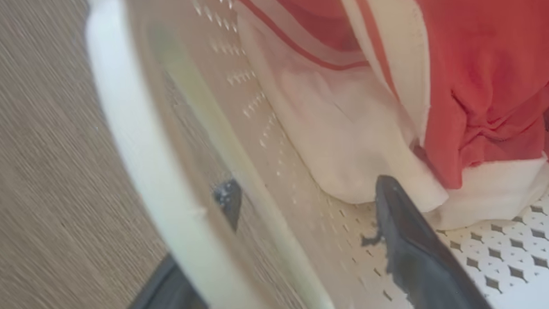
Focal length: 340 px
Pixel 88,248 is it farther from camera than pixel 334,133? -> Yes.
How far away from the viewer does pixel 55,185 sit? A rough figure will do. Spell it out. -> Twenty-six centimetres.
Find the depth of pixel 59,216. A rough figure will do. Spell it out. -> Twenty-seven centimetres.
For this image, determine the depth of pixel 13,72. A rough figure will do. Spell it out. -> Twenty-four centimetres.
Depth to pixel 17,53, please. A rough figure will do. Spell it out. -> Twenty-four centimetres.
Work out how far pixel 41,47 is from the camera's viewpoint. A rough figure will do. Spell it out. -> Twenty-four centimetres.
